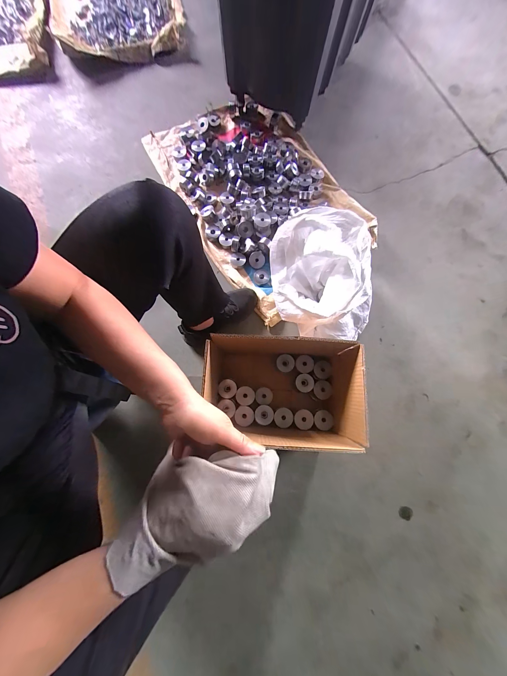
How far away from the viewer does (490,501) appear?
646mm

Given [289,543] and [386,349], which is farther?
[386,349]

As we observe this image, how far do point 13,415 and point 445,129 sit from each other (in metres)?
1.443

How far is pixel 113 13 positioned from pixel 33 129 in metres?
0.571

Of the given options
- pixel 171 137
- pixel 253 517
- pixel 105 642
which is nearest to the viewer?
pixel 253 517

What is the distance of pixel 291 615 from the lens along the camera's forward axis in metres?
0.558

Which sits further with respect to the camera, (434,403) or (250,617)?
(434,403)

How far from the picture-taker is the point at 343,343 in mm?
459

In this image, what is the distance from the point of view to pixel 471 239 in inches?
30.19

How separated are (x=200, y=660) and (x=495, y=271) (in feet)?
4.388

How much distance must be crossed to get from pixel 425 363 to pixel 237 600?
0.798 m

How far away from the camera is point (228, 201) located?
0.778 metres

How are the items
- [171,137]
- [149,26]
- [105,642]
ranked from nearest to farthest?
[105,642], [171,137], [149,26]

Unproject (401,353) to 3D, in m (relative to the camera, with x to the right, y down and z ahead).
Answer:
(0.449, 0.048, 0.701)

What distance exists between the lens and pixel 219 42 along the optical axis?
2.226 ft

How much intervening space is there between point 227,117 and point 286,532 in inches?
53.20

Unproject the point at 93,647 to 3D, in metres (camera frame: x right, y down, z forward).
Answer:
(-0.167, 0.324, 0.241)

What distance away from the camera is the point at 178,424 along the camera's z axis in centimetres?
25.0

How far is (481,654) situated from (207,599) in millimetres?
657

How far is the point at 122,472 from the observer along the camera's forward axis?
2.097 feet

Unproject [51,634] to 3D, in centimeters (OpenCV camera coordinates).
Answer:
(-16.1, 23.7, 18.4)

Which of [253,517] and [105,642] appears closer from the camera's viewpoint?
[253,517]

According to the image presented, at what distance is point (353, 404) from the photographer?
1.477 feet
